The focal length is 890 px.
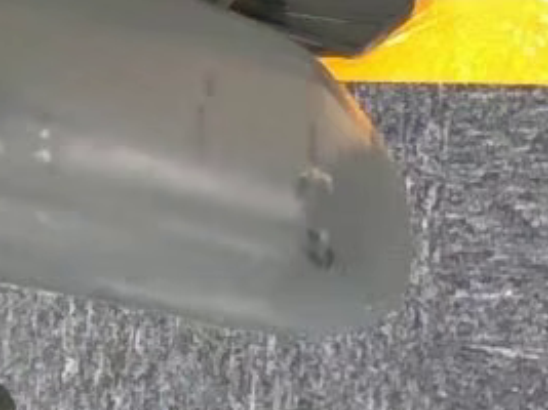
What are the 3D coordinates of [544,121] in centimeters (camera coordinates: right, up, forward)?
(17.5, 5.5, 63.0)

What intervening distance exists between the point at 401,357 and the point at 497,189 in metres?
0.132

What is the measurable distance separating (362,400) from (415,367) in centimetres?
4.4

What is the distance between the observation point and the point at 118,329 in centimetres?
68.9

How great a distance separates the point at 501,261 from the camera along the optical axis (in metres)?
0.632

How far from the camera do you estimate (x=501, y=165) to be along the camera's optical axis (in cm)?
63.5

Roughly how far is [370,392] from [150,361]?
0.545ft

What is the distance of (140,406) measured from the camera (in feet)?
2.240

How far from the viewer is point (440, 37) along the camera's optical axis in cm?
64.8

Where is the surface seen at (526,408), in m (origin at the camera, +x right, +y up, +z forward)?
(0.163, -0.136, 0.623)

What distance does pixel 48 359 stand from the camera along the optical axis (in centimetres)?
70.2

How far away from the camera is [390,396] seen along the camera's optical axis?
644 millimetres

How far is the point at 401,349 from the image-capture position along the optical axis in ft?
2.111

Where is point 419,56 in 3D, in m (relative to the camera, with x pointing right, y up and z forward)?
(0.098, 0.104, 0.650)

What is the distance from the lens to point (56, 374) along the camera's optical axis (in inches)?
27.54
